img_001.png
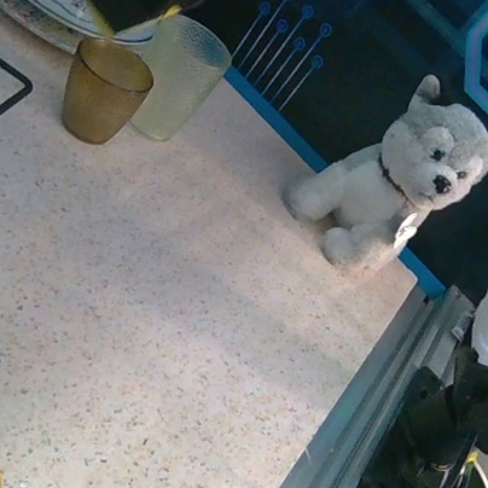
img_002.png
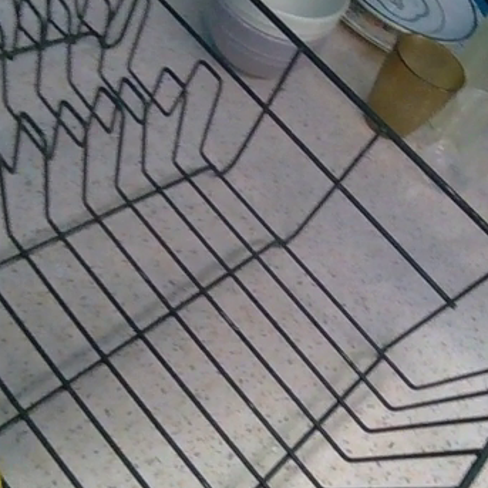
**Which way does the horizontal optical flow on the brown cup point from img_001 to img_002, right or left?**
right

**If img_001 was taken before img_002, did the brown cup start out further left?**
yes

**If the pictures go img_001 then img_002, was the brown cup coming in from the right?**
no

